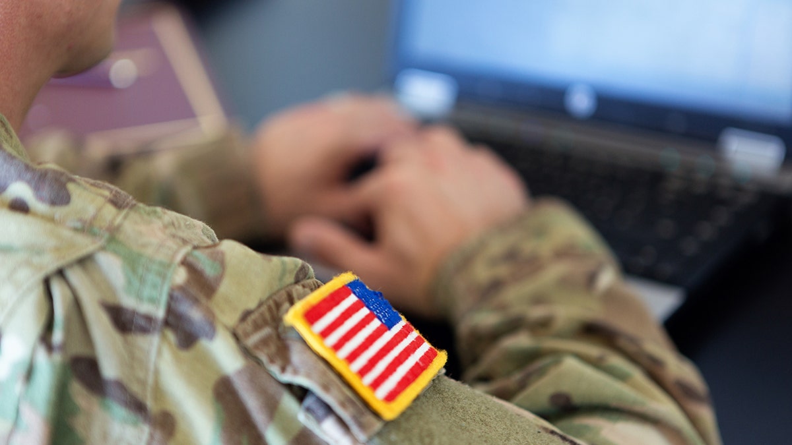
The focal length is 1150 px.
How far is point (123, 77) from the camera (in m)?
0.934
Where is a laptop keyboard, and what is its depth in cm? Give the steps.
Location: (651, 209)
Endpoints: (490, 143), (760, 233)
Apparent span = sqrt((760 - 490)^2 + (233 - 143)^2) = 285 px
Real span ≈ 19.6 cm
Depth = focal length * real span / apparent span = 1150 * 19.6 / 285 = 79.1 cm
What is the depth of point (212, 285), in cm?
46.6
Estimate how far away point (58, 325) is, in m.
0.452
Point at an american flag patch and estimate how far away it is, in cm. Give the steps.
Location: (367, 343)
Endpoints: (309, 295), (422, 389)
Apparent span = sqrt((422 - 309)^2 + (389 - 295)^2) = 147 px
Real span ≈ 6.1 cm
Depth = focal length * real span / apparent span = 1150 * 6.1 / 147 = 47.7 cm
